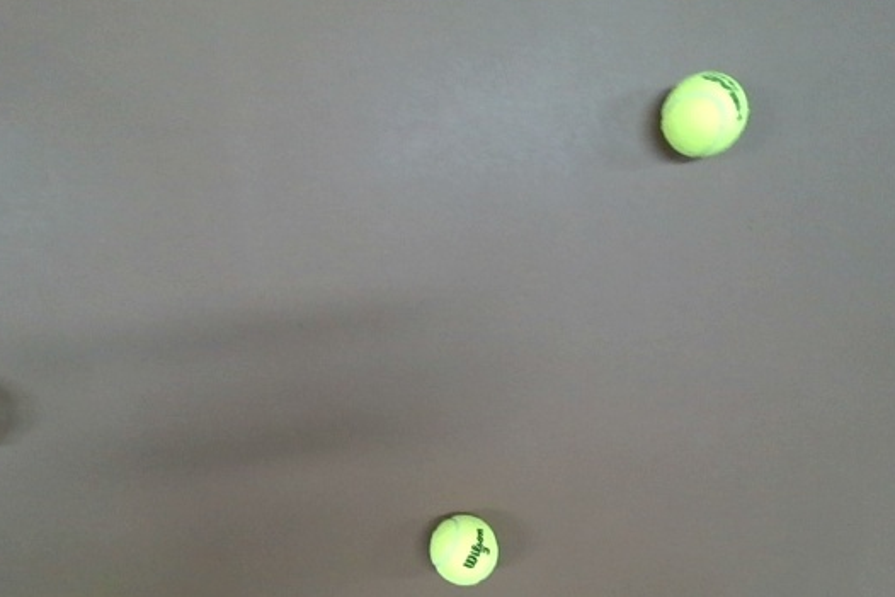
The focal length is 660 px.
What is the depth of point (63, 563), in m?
0.71
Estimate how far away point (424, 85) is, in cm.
57.8
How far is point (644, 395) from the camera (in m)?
0.66
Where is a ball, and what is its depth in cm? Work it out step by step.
Pixel: (705, 111)
Endpoints: (677, 87), (732, 142)
Size in the image = √((732 − 677)² + (142 − 87)²) = 78 px
True size ≈ 6.5 cm
Distance = focal length × true size ÷ size in the image = 660 × 6.5 ÷ 78 = 55.0 cm
